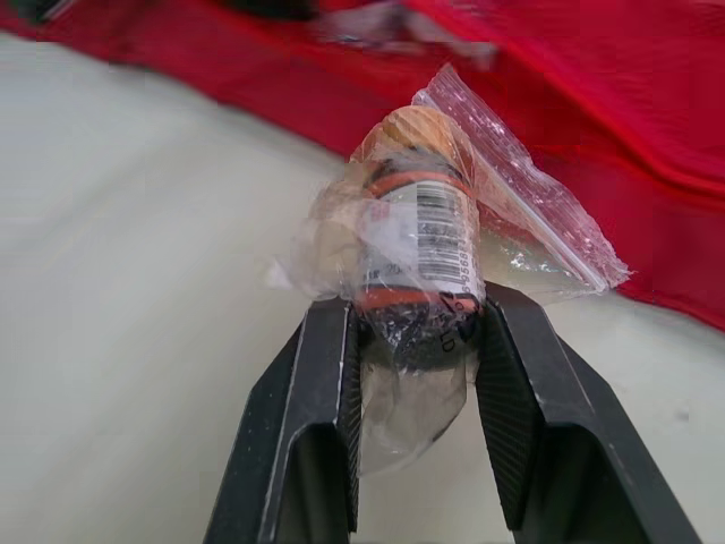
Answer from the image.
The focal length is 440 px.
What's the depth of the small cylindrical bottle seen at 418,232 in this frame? 3.4 inches.
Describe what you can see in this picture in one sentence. Two black gripper jaws hold a clear zip-top plastic bag with a small cylindrical item bearing a barcode label inside, above a whitish surface with red fabric behind.
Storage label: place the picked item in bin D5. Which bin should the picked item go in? Bin D5
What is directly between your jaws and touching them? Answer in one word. Bag
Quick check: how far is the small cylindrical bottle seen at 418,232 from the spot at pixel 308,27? 5.0 inches.
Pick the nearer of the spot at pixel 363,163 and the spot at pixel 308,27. The spot at pixel 363,163.
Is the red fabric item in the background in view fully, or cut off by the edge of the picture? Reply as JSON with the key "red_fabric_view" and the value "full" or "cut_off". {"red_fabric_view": "cut_off"}
